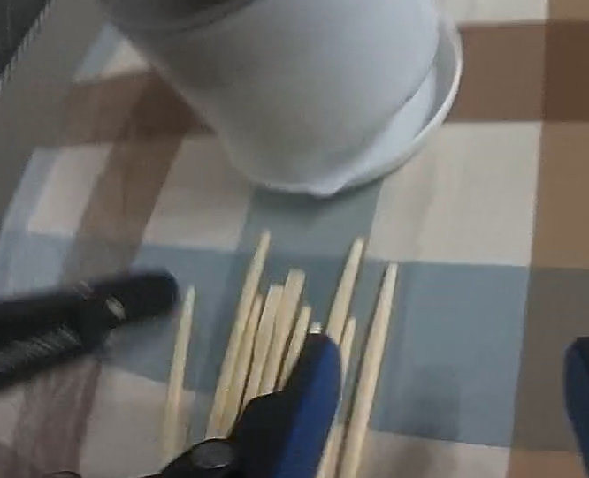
Which is more close to camera, the surface at column 399, row 345 or the surface at column 217, row 41?
surface at column 217, row 41
Check if the surface at column 187, row 282 is closer to camera than the surface at column 239, row 375. Answer yes or no.
No.
For the log: distance between the surface at column 305, row 293 and the surface at column 497, row 45 (inches)? Roughly is fine.
6
What's the distance from my viewpoint to the surface at column 480, row 146 (inches)? Roughly is fine.
8
What's the depth to the surface at column 497, row 45 (inches)? Roughly is fine.
9
